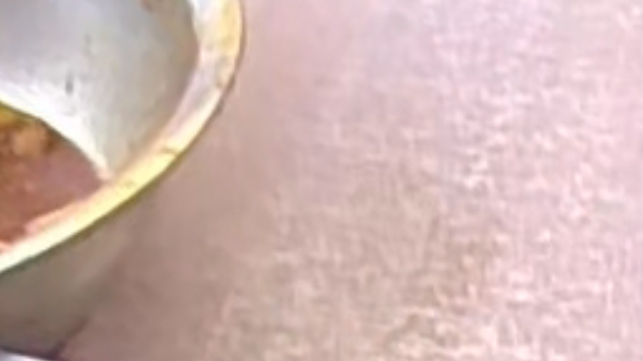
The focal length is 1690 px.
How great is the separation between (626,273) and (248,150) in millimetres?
219

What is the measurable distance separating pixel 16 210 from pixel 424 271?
22.3cm

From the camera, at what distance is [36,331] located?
0.814 meters

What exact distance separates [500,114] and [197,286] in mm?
207

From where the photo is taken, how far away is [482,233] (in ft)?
2.857

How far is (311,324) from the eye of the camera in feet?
2.688

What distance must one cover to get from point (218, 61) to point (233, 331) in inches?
5.25

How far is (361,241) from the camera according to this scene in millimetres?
869

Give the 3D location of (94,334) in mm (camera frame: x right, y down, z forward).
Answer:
(-107, 73, 814)

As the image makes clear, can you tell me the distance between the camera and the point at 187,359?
0.800 meters

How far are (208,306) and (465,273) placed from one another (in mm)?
128

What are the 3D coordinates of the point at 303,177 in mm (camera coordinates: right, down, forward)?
(-9, -1, 915)

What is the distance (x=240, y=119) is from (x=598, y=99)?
8.06 inches

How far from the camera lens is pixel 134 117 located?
89.0cm

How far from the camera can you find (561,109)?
0.950 meters

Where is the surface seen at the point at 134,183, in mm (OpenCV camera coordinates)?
(-77, 1, 709)

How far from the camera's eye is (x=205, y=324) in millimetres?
828

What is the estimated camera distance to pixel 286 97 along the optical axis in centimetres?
96.7
